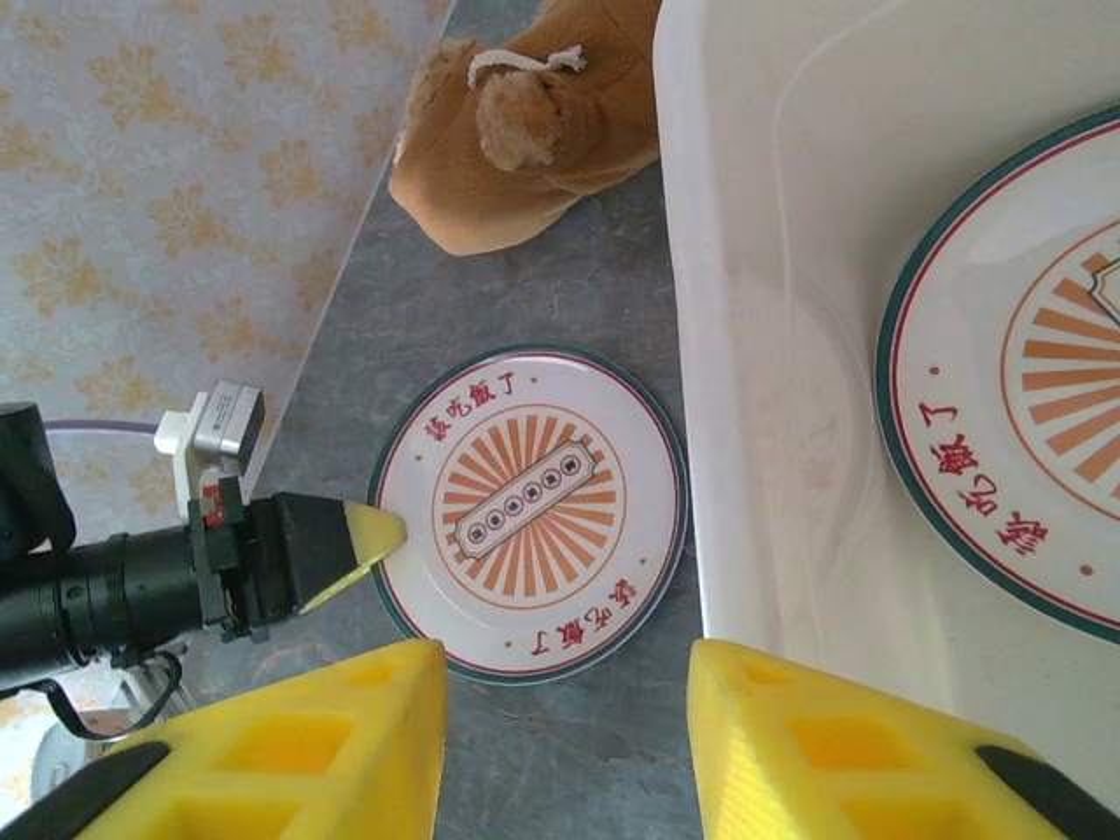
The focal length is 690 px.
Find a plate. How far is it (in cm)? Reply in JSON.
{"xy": [531, 473], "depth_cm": 39.3}
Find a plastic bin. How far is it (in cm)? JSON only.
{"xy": [826, 123], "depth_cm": 22.2}
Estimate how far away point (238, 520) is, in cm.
32.3
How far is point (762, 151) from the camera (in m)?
0.19
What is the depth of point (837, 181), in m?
0.24
